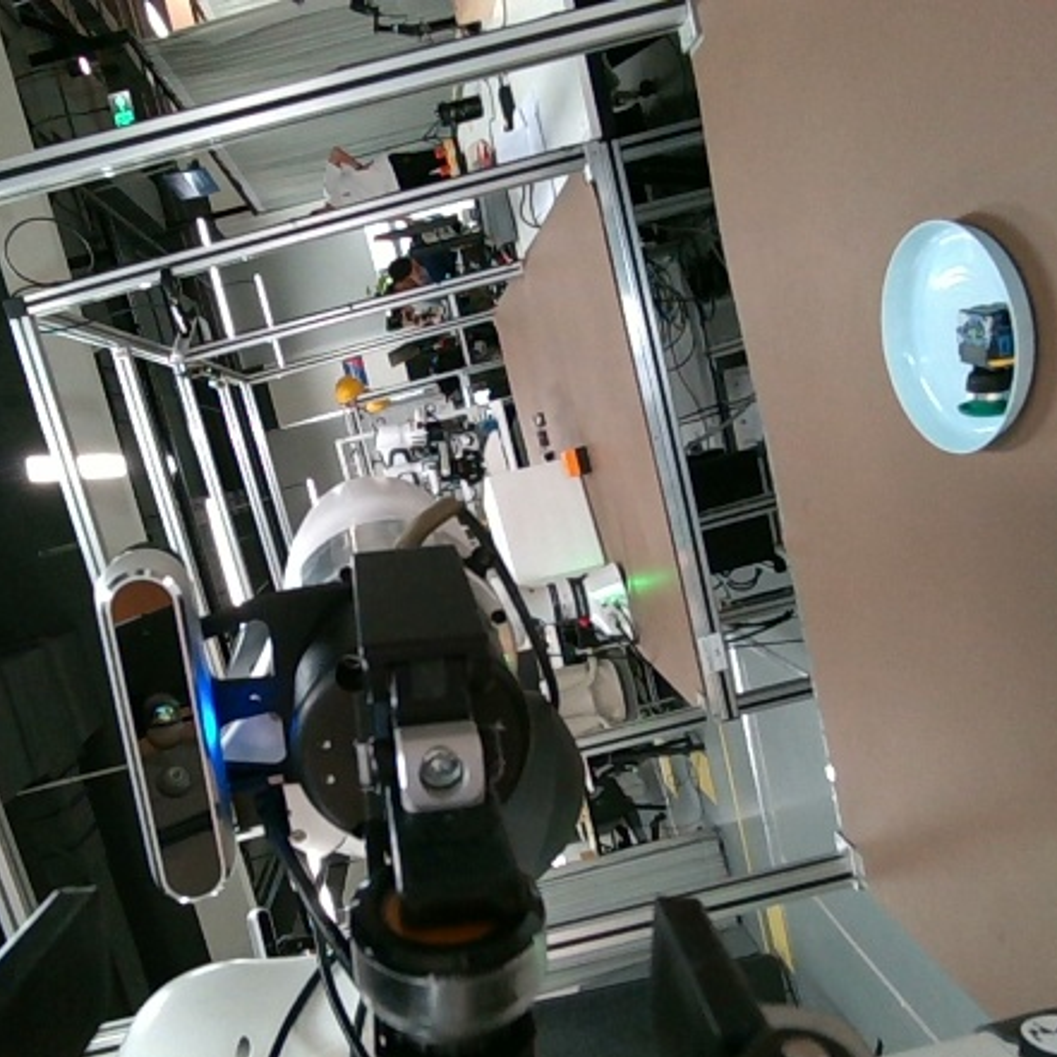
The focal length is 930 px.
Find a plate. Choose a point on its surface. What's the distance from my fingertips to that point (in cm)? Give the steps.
Where the fingertips would meet: pixel (385, 916), depth ≈ 16.4 cm
Plate: pixel (950, 264), depth ≈ 71.8 cm
Forward = object depth - fingertip depth = 71.8 - 16.4 = 55.4 cm
Right of the fingertips ≈ 40.4 cm
Down from the fingertips ≈ -30.5 cm
Straight-line distance = √(forward² + right² + down²) = √(55.4² + 40.4² + (-30.5)²) = 75.0 cm
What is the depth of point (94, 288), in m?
1.849
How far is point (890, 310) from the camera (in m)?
0.801
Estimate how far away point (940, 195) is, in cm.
72.4
